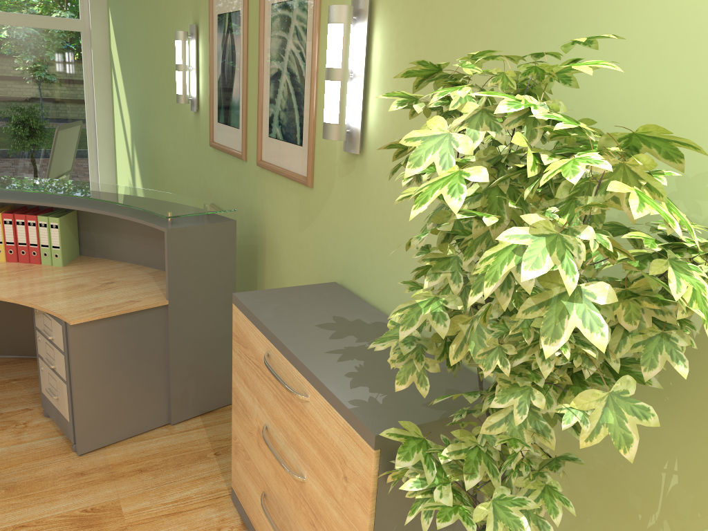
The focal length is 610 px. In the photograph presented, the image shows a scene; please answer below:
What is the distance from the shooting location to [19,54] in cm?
734

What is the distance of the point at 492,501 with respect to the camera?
1159 mm

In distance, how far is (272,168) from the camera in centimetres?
317

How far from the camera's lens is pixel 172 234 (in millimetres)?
2974

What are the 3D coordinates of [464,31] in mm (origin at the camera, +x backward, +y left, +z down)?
(-1819, -327, -694)

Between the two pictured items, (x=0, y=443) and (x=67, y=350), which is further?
(x=0, y=443)

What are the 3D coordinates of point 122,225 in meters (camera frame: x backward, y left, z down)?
(-3.55, 1.34, -0.23)

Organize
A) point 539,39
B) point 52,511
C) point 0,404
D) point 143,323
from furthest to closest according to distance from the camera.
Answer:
point 0,404 > point 143,323 > point 52,511 > point 539,39

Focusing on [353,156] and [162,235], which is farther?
[162,235]

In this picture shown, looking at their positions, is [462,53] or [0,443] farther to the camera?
[0,443]

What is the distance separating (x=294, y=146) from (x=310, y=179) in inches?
10.2

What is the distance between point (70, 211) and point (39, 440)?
1.29 metres

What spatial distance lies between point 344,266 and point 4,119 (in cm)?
665

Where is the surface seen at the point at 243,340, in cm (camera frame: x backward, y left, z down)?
(-238, 43, 29)

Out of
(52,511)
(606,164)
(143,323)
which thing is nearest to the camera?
(606,164)

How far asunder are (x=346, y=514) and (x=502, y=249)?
108cm

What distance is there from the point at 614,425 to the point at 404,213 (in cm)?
128

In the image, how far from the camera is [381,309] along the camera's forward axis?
7.80ft

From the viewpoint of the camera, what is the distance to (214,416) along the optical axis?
338 centimetres

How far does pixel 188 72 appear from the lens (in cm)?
429

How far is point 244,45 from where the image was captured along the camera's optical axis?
339cm

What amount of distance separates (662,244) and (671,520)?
2.33 feet

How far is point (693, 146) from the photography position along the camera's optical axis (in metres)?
0.87
